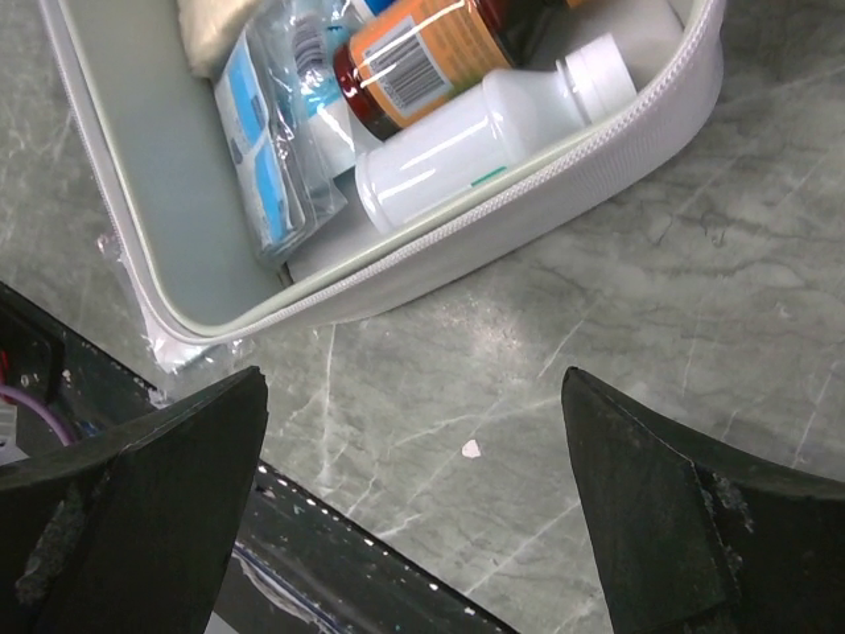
1. State the lateral offset of the case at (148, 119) with respect to the gripper tips. Tell me briefly.
Maybe 4.9 in left.
2. How far does the camera sit from the case? Tell me briefly.
9.2 in or so.
